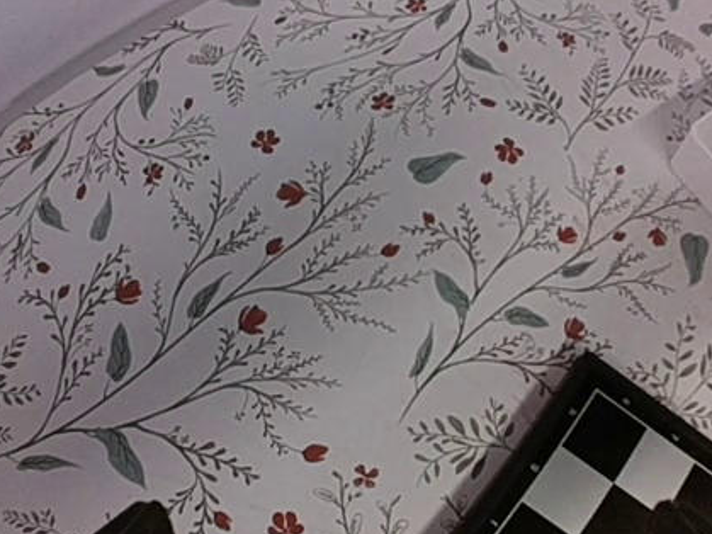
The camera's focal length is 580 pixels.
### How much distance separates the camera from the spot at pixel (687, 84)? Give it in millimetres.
The camera is 336 millimetres from the spot at pixel (687, 84).

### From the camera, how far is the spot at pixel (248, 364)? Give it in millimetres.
That's 284 millimetres.

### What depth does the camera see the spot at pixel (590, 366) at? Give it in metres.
I'd estimate 0.257 metres.

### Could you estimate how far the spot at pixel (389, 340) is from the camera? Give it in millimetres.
About 285 millimetres from the camera.

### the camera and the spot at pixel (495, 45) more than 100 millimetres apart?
Yep.

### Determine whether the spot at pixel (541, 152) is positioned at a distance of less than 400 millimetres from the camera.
Yep.

